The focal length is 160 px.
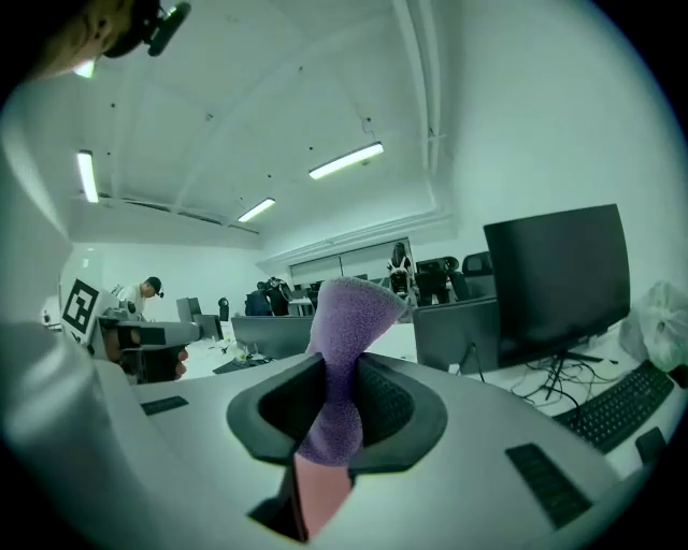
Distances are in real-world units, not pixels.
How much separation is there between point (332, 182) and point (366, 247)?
66.01 inches

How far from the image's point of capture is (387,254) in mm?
3636

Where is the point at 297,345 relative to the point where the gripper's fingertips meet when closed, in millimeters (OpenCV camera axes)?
(-208, 301, 626)

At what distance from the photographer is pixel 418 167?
8.775 feet

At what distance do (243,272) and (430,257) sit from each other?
15.790 ft

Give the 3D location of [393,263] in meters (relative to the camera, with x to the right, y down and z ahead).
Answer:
(0.868, -0.144, 2.626)

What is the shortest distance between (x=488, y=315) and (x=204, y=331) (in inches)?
85.32

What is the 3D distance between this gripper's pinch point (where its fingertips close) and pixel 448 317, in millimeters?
478

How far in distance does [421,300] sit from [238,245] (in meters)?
4.881

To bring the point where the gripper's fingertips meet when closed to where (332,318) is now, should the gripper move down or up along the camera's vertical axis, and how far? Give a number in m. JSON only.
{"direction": "up", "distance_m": 0.024}

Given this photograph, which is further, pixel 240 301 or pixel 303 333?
pixel 240 301

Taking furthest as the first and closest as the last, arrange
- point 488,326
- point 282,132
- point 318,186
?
point 318,186
point 282,132
point 488,326

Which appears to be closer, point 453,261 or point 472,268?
point 472,268

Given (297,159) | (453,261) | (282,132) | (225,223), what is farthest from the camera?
(225,223)

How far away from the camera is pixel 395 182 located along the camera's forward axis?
2.912m

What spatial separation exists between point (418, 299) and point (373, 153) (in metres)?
2.341

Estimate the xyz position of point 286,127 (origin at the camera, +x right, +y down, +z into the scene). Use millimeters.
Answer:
(-812, -2138, 1851)

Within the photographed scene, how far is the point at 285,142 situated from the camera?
2124 mm

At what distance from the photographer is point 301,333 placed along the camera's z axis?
716 mm

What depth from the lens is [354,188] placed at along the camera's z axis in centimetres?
330.6

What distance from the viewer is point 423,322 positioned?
47.6cm

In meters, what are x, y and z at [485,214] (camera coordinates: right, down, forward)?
(1.756, -0.711, 1.544)

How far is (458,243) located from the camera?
108.94 inches

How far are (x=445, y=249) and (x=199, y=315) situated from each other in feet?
13.146

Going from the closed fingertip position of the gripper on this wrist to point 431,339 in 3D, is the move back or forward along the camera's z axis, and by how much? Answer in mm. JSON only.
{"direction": "forward", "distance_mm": 359}

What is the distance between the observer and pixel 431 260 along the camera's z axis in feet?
8.159

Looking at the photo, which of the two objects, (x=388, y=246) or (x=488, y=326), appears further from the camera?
(x=388, y=246)
